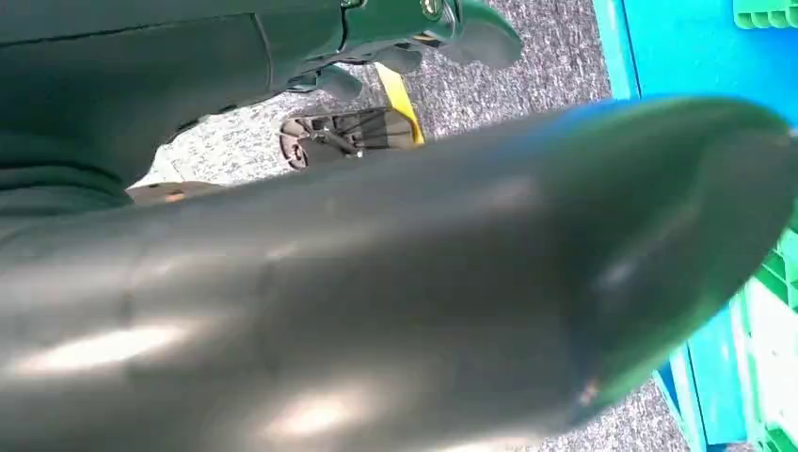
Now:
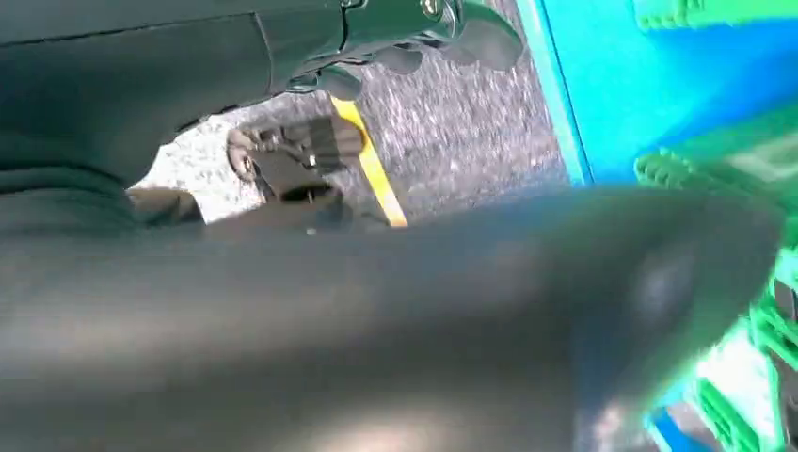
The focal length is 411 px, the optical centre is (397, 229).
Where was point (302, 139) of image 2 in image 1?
[353, 130]
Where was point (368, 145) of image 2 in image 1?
[419, 140]
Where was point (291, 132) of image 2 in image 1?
[343, 122]
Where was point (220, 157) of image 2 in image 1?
[273, 144]
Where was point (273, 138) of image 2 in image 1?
[325, 128]
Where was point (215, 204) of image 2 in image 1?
hidden
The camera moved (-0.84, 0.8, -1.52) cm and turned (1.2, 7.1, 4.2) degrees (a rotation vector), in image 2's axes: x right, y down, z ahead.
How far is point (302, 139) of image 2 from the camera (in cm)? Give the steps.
In image 1: (353, 130)
Lens distortion: small
Without the rotation = (353, 130) rotated by (-1.2, -7.1, -4.2) degrees = (294, 142)
Parallax in x = 294 - 302 = -8 px, too small to triangulate
Depth: about 65.6 cm
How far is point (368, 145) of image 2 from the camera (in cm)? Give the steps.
In image 1: (419, 140)
Lens distortion: small
Without the rotation = (419, 140) rotated by (-1.2, -7.1, -4.2) degrees = (362, 149)
Parallax in x = 362 - 368 = -6 px, too small to triangulate
Depth: about 69.4 cm
